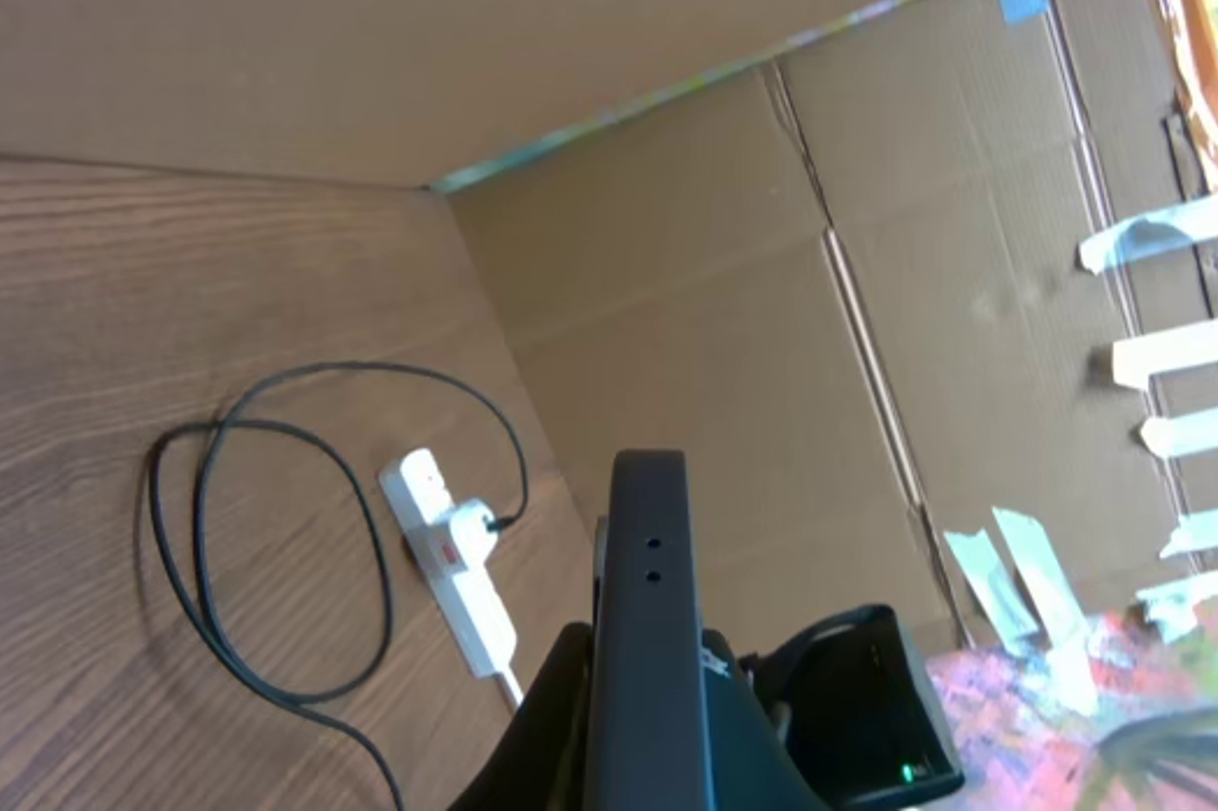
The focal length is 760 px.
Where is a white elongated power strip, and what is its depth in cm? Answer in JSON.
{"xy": [449, 535], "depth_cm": 62.0}
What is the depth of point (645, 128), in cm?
92.0
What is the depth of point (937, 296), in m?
0.920
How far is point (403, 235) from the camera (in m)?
0.819
